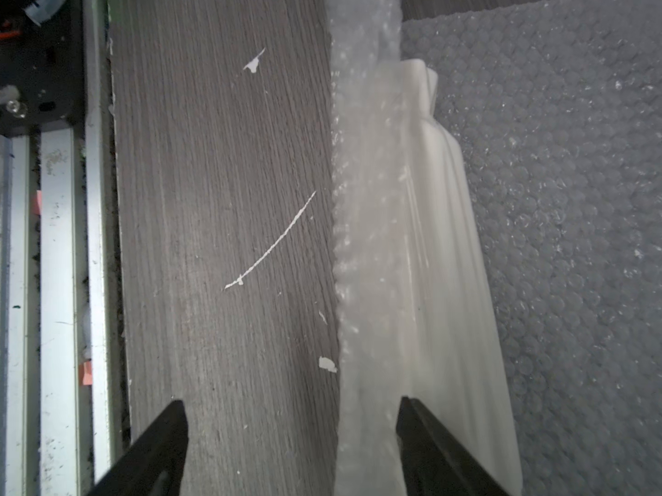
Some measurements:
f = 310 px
<question>How far does the bubble wrap near <595, 108> sit to either side of the jaws? Report lengths in m. Reply in plain English.</question>
<answer>Should be 0.182 meters to the right.</answer>
<question>How far is the bubble wrap near <595, 108> beyond where the jaws currently end, along the gripper axis? Report lengths in m. Reply in plain English.</question>
<answer>Something like 0.145 meters.</answer>
